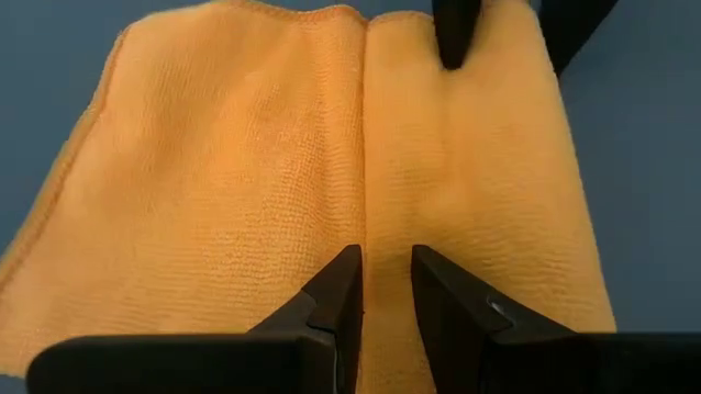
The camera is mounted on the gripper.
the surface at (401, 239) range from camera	11.4 cm.
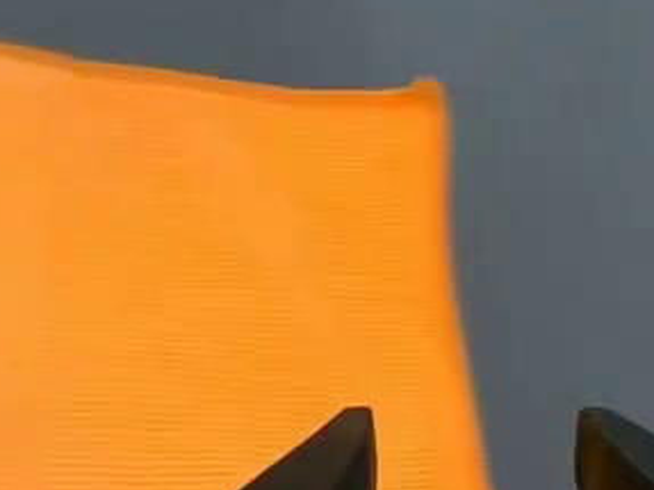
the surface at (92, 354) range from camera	19.7 cm.
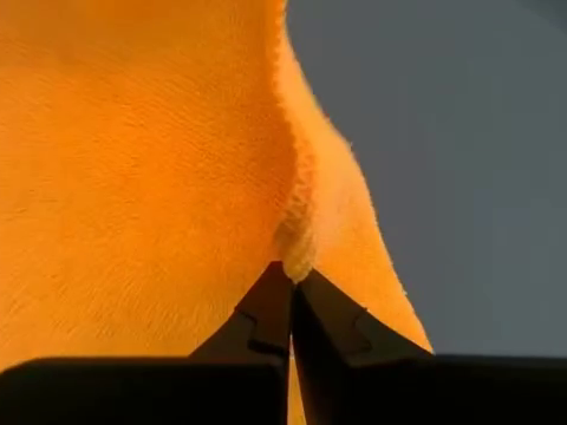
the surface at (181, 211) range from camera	12.9 cm.
